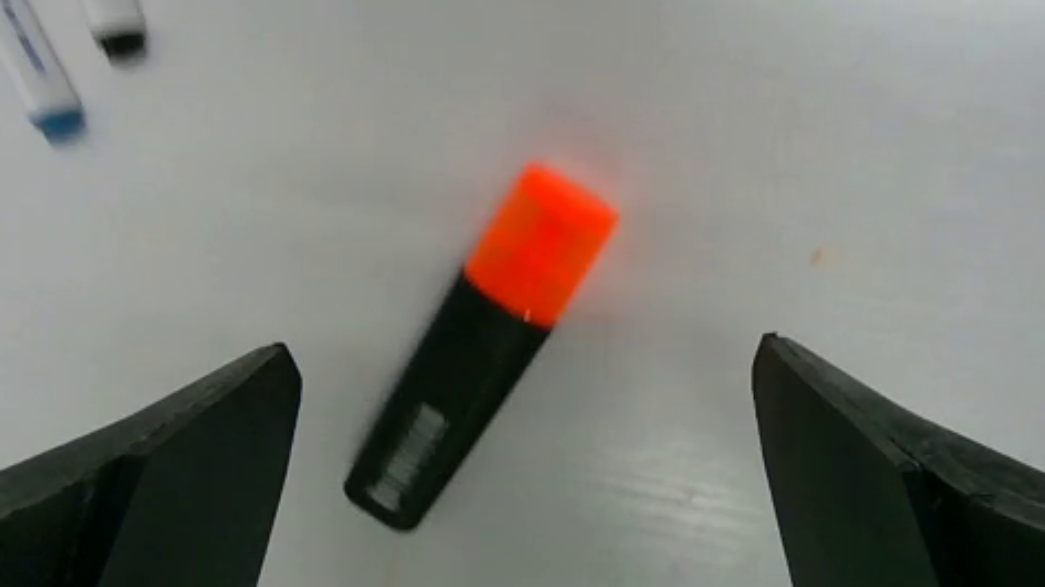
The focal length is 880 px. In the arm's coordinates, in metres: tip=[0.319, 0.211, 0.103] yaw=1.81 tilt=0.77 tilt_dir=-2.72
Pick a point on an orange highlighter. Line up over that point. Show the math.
Orange highlighter: at (484, 343)
Where the gripper would land: (587, 288)
Gap right in the image ~ -0.025 m
Gap up in the image ~ -0.013 m
Image right, in the arm's axes = (cos(yaw), sin(yaw)) = (cos(1.81), sin(1.81)) = (-0.237, 0.972)
Image up, in the arm's axes = (-sin(yaw), cos(yaw)) = (-0.972, -0.237)
Move = gap right * image right + gap up * image up = -0.025 * (-0.237, 0.972) + (-0.013) * (-0.972, -0.237) = (0.019, -0.021) m
New position = tip + move = (0.319, 0.211) + (0.019, -0.021) = (0.338, 0.190) m
Length of the move = sqrt(0.019**2 + (-0.021)**2) = 0.028 m
Lined up before moving (within 0.02 m)? 0.028 >= 0.02, so no
